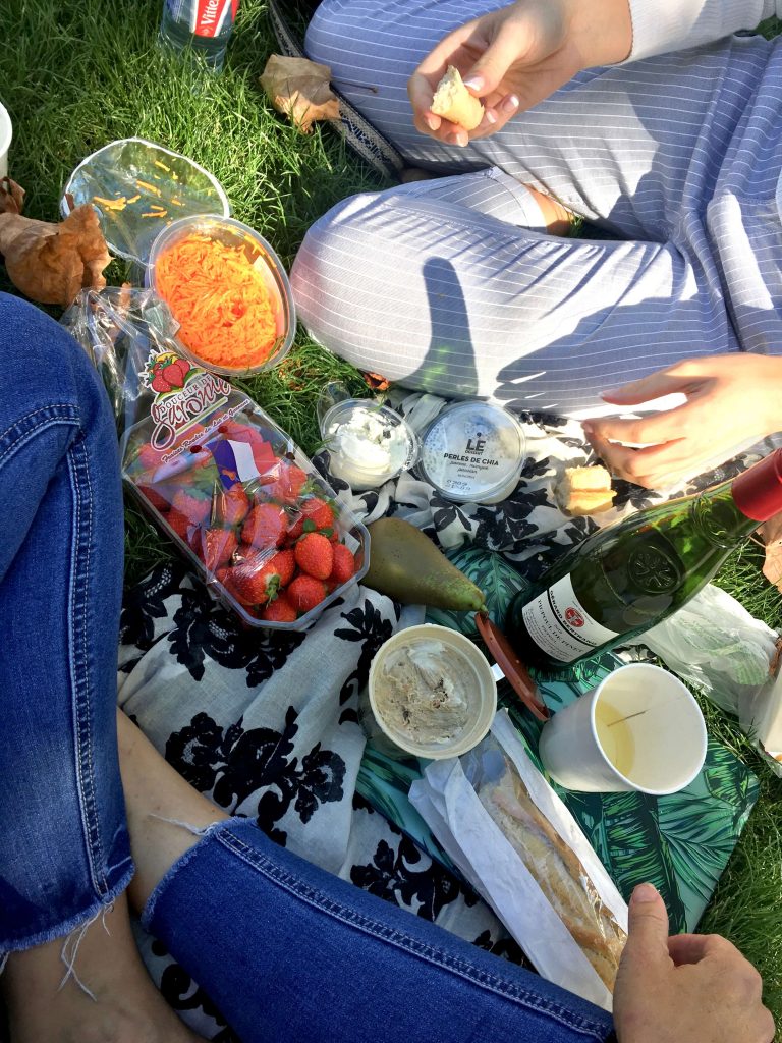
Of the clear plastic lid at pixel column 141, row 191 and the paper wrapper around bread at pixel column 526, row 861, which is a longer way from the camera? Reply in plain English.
Between the clear plastic lid at pixel column 141, row 191 and the paper wrapper around bread at pixel column 526, row 861, the object deeper in the scene is the clear plastic lid.
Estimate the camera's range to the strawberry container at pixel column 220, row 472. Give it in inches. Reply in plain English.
In this image, the depth of the strawberry container at pixel column 220, row 472 is roughly 30.8 in.
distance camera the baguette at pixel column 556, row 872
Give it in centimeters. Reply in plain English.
The estimated depth of the baguette at pixel column 556, row 872 from the camera is 72.0 cm.
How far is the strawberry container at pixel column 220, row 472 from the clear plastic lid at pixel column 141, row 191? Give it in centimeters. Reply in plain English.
A string stretched from the strawberry container at pixel column 220, row 472 to the clear plastic lid at pixel column 141, row 191 would measure 27.0 cm.
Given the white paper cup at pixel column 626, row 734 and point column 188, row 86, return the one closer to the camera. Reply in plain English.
Comparing the white paper cup at pixel column 626, row 734 and point column 188, row 86, the smaller distance from the camera belongs to the white paper cup at pixel column 626, row 734.
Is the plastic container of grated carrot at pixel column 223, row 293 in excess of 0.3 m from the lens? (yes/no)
Yes
